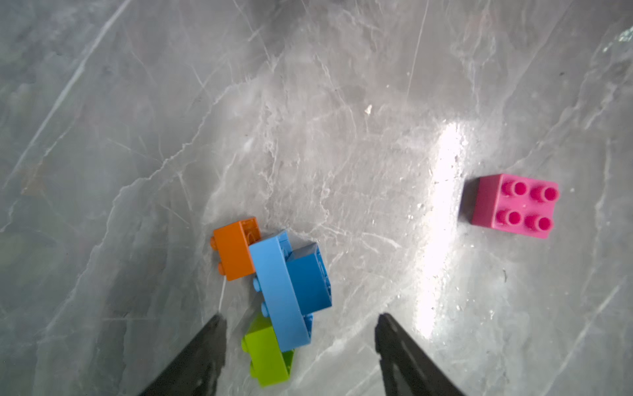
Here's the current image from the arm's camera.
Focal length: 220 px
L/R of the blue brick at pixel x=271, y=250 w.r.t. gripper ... left
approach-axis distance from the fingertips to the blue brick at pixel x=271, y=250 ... 45 millimetres
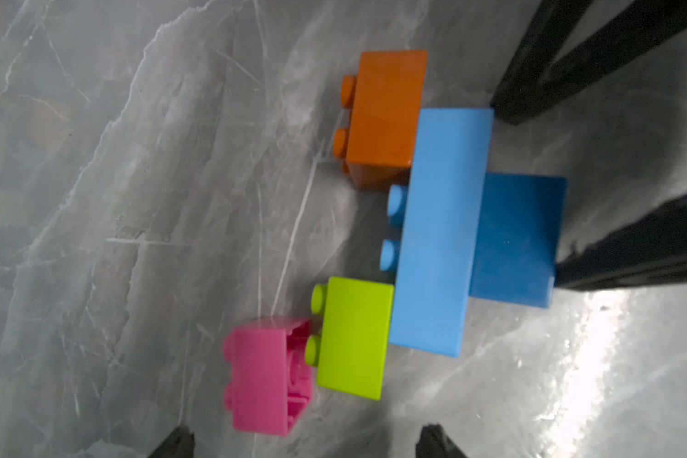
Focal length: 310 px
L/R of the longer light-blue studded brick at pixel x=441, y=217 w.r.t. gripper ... right
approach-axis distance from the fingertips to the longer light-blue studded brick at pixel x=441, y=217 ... 19 millimetres
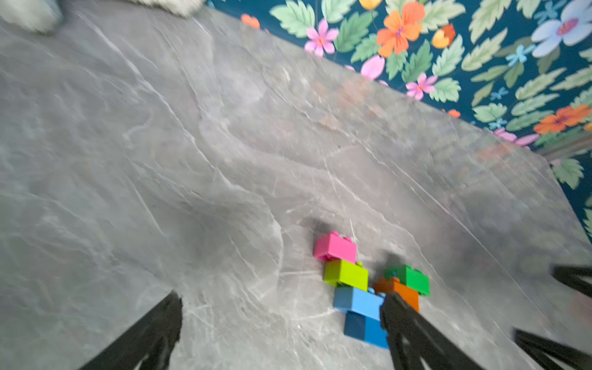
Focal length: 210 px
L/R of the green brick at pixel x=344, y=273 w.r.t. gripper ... right
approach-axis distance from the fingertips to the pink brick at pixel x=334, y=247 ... 94 millimetres
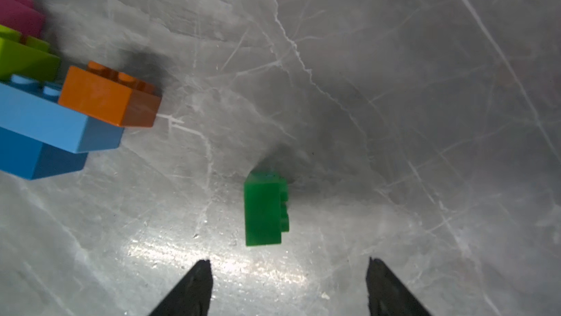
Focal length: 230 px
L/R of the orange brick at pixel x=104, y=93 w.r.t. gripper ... left
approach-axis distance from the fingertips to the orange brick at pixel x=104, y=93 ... 54 millimetres
